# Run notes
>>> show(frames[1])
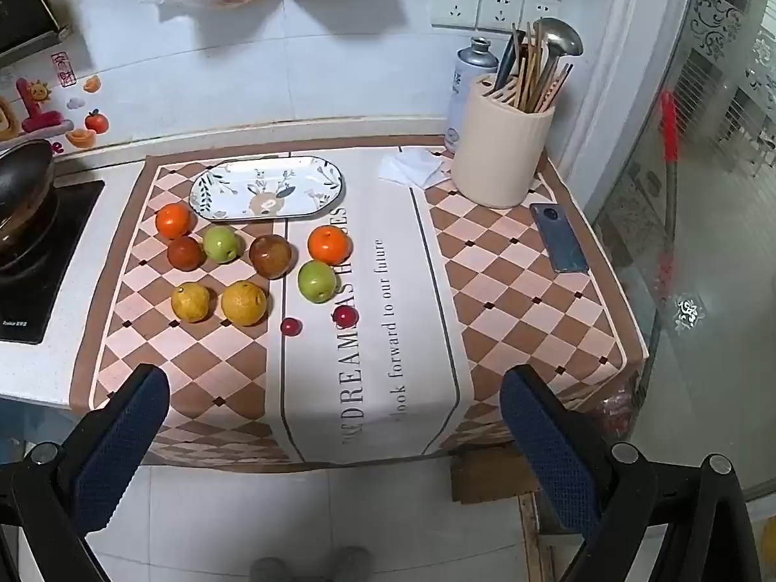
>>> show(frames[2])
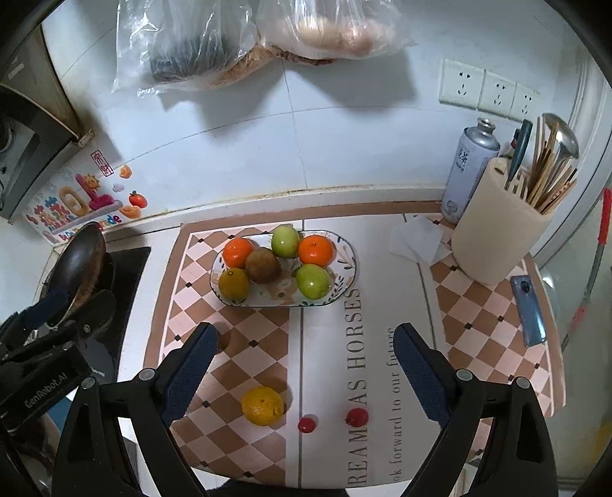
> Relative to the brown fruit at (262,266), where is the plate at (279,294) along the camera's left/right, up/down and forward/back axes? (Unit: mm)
26 millimeters right / 51 millimeters down / 26 millimeters forward
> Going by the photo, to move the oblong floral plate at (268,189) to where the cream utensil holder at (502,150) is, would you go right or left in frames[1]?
Right
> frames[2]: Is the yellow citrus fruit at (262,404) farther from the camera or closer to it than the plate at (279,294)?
Closer
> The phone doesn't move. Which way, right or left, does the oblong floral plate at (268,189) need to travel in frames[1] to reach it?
Right
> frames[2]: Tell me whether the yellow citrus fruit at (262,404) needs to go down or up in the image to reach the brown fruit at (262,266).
Up
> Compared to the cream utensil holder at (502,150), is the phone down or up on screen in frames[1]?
Down
